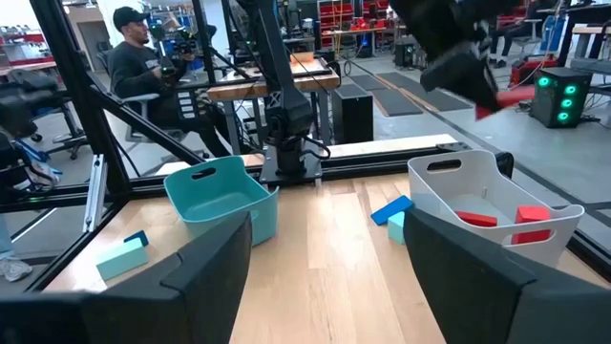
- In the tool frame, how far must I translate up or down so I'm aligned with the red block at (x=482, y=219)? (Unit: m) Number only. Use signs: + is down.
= 0.159
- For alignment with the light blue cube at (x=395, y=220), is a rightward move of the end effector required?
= Yes.
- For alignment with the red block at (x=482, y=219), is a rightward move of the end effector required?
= Yes.
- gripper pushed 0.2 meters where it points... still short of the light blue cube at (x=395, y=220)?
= Yes.
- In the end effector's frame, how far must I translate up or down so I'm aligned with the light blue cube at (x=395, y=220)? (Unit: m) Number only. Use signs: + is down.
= 0.165
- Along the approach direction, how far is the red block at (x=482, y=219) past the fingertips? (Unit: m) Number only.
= 0.280
